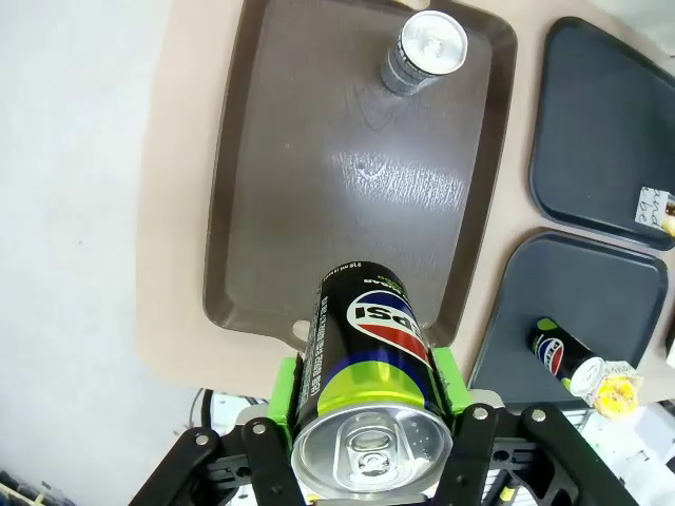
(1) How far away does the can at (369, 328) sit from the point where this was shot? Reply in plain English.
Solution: From where the picture was taken, the can at (369, 328) is about 5.4 in away.
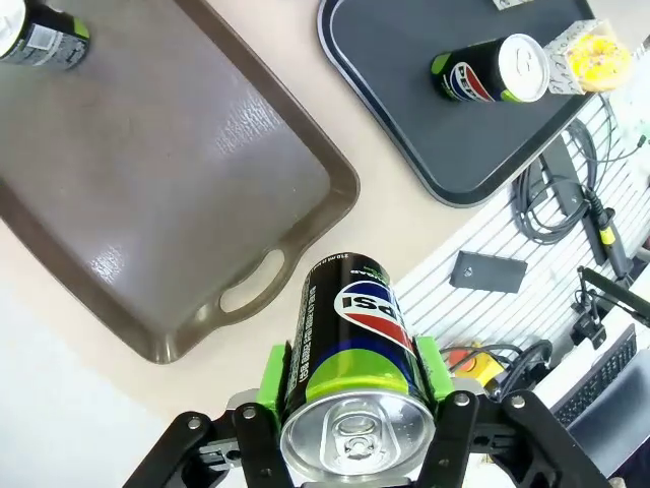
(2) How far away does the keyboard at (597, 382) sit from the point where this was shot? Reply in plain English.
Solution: From where the picture was taken, the keyboard at (597, 382) is about 28.7 in away.
